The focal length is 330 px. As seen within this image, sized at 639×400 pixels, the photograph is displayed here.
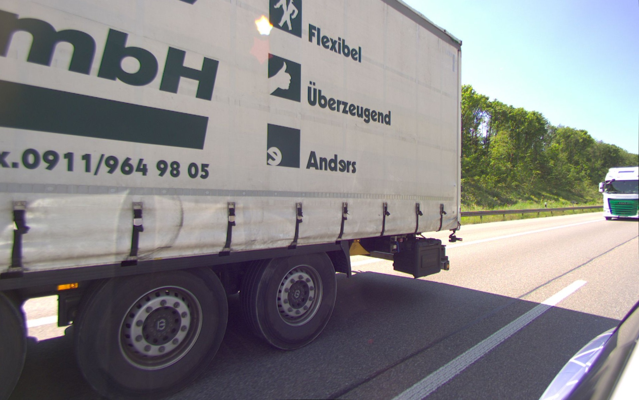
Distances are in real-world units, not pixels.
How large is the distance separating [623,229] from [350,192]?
19031 millimetres

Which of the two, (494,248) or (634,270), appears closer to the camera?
(634,270)

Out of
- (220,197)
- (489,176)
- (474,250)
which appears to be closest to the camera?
(220,197)

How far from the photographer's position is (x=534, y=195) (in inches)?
3003

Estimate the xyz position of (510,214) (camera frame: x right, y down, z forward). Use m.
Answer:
(15.73, 1.40, 26.66)

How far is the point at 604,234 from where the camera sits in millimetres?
13897

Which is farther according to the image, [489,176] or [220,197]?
[489,176]

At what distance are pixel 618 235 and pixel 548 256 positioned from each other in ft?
28.3

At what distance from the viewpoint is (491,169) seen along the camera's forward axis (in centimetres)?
7742

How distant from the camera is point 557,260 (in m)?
8.04

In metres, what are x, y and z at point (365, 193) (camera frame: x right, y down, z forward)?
(0.57, -0.03, 3.74)

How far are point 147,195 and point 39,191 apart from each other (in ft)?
2.04

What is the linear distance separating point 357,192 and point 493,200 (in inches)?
2305

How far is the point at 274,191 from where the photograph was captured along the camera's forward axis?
292 cm

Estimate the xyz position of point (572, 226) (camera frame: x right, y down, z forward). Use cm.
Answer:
(1393, 158, 1786)

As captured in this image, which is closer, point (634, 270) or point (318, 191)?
point (318, 191)

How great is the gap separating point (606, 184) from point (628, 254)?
71.6 ft

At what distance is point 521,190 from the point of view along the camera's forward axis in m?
73.9

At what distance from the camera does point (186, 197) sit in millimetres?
2667

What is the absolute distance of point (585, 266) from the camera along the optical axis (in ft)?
23.8

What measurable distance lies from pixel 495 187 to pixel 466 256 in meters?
64.6

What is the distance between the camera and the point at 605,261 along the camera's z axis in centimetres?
785

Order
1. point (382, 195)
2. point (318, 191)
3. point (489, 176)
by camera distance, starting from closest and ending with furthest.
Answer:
1. point (318, 191)
2. point (382, 195)
3. point (489, 176)
